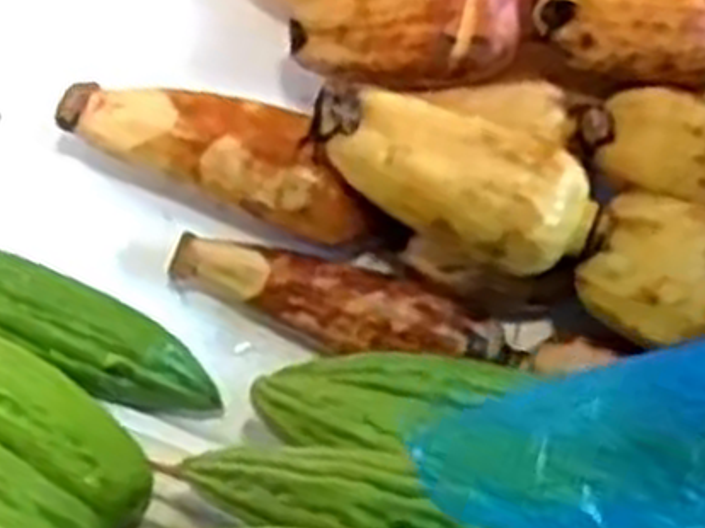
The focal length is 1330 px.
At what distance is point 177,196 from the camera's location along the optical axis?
84.9 centimetres

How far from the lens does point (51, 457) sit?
70.7cm

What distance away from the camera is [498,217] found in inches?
29.32

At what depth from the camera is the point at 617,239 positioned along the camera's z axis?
2.488ft

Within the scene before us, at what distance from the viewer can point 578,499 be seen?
521 mm

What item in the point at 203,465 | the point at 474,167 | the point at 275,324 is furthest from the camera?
the point at 275,324

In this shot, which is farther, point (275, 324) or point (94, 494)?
point (275, 324)

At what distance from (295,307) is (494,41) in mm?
197

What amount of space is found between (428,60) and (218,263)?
0.176 m

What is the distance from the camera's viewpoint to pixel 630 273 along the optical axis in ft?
2.463

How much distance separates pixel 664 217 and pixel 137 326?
0.311 meters

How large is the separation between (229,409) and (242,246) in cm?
10.1

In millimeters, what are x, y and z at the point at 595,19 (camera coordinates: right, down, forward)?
(142, -143, 783)

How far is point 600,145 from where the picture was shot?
0.791 meters

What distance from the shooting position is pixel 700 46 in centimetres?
77.2

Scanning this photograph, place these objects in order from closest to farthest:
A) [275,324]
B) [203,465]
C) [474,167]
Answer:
[203,465] → [474,167] → [275,324]

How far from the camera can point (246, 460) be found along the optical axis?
66.0cm

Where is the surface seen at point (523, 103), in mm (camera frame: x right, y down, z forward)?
(105, -99, 820)

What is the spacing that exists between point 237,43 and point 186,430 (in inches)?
10.35

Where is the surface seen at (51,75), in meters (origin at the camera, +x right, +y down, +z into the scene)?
(-0.199, -0.125, 0.879)

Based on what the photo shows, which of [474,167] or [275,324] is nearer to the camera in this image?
[474,167]

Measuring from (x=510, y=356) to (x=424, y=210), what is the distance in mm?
105
